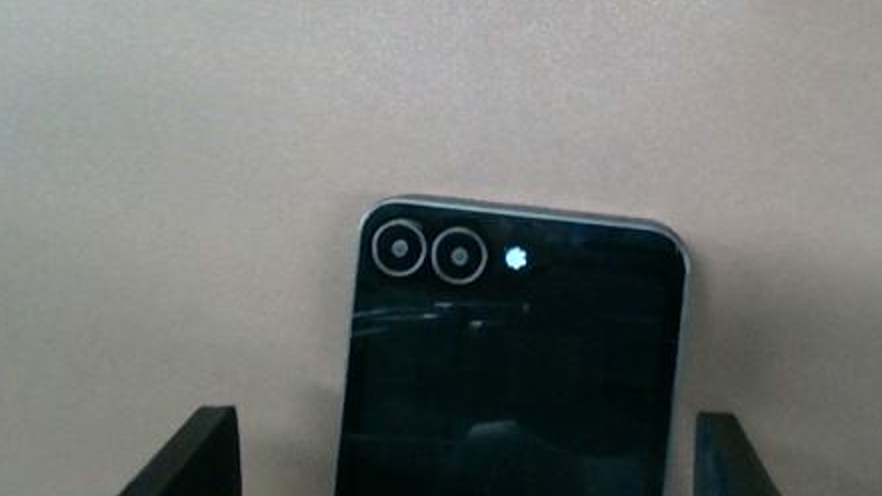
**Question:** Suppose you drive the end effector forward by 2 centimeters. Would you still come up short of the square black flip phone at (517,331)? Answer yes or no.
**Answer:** No

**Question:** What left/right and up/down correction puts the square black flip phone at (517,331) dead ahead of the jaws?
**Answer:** 0.9 centimeters right and 1.9 centimeters up

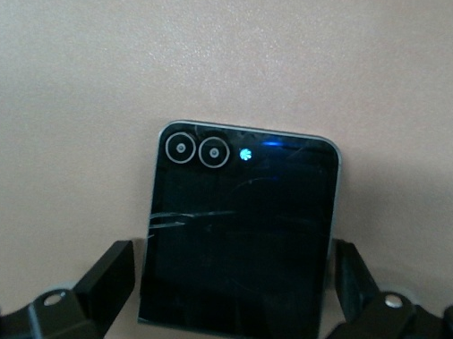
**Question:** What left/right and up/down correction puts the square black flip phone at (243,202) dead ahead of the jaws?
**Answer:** 0.4 centimeters right and 3.2 centimeters up

